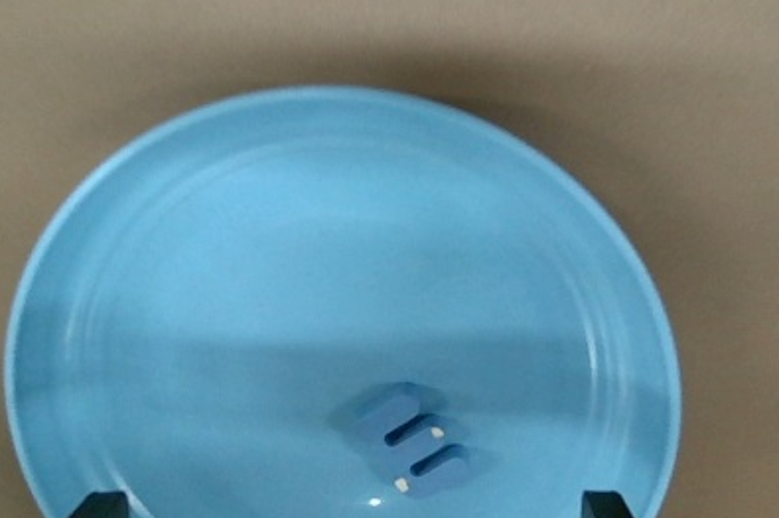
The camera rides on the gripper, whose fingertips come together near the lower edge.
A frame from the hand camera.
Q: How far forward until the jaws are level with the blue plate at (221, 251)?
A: 71 mm
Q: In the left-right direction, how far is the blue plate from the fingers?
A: 46 mm left
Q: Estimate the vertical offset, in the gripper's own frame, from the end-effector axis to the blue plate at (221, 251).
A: 47 mm up
